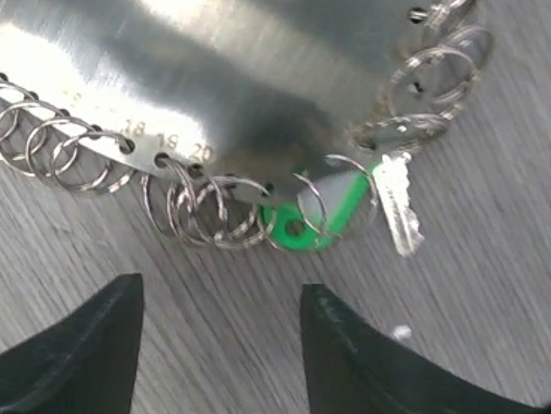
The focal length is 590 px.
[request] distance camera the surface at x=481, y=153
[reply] The camera is separated from the surface at x=481, y=153 by 167 mm.
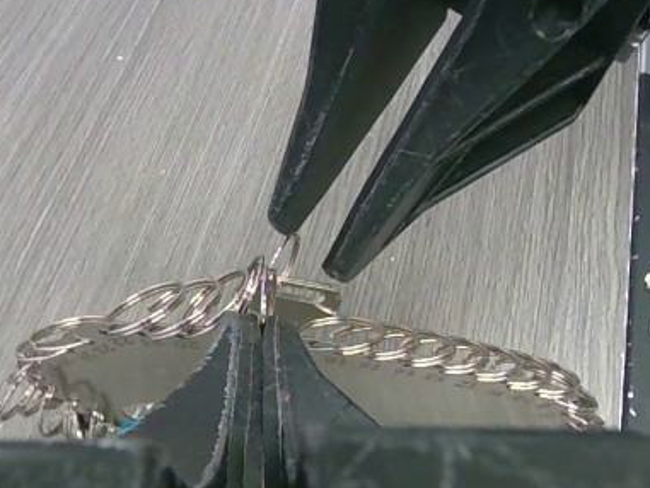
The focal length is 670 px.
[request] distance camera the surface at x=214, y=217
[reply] The camera is separated from the surface at x=214, y=217 by 330 mm.
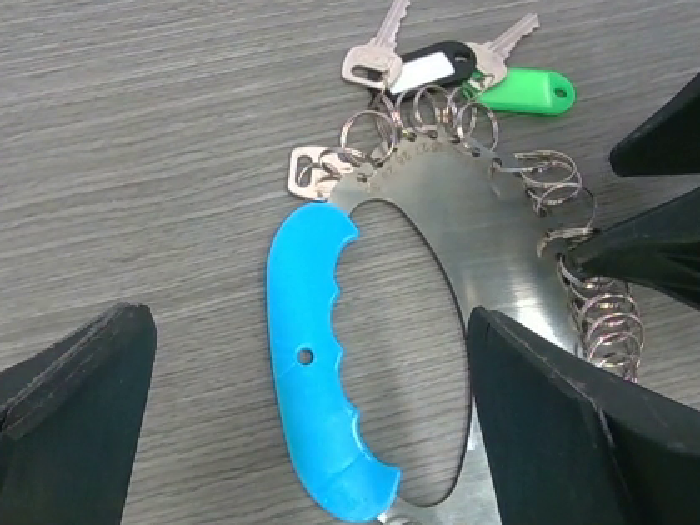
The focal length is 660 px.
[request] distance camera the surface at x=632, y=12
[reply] The camera is separated from the surface at x=632, y=12 by 302 mm.
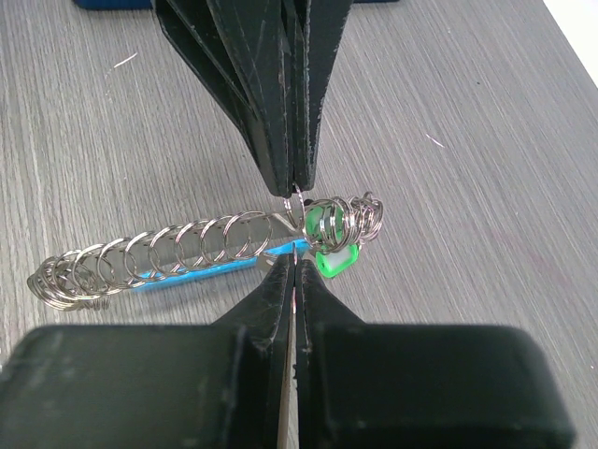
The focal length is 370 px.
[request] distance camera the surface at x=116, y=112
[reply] The camera is separated from the surface at x=116, y=112 by 278 mm.
